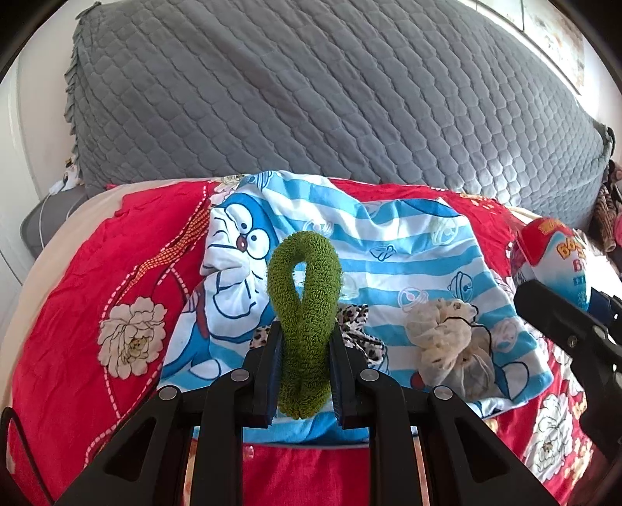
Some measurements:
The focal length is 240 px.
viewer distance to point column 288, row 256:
129 millimeters
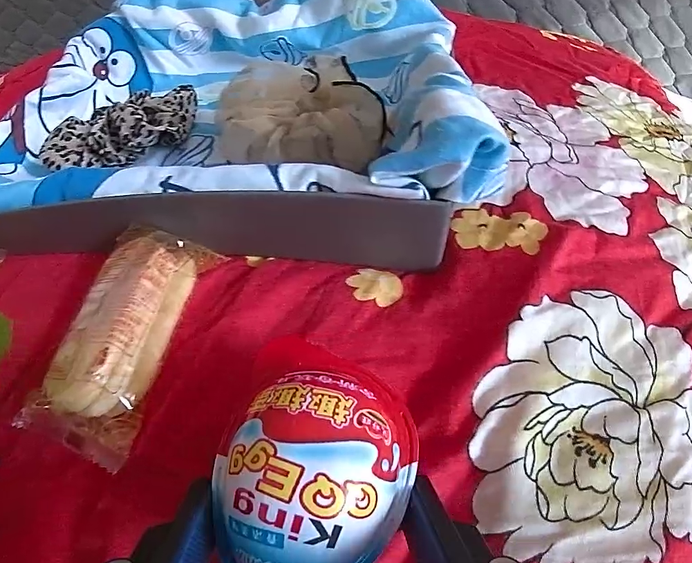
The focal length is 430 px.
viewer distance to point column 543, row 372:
134 millimeters
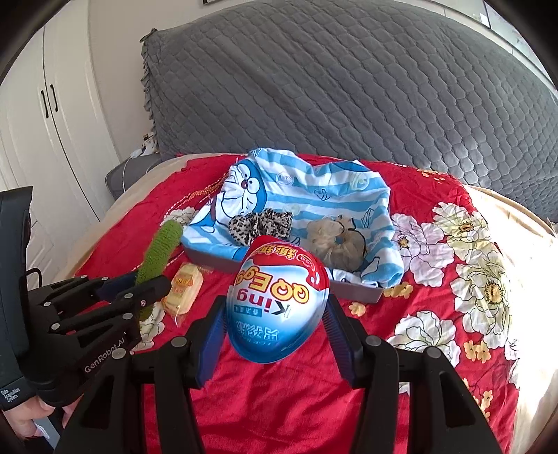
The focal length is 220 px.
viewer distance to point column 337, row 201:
385 millimeters
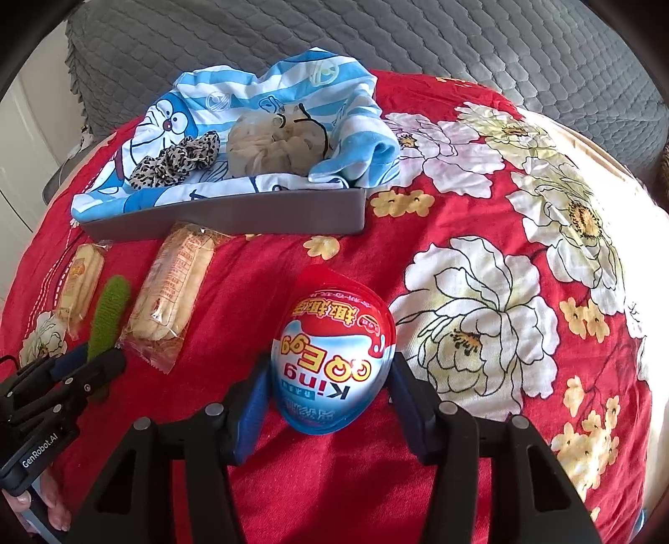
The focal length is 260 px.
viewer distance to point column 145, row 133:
207 millimeters
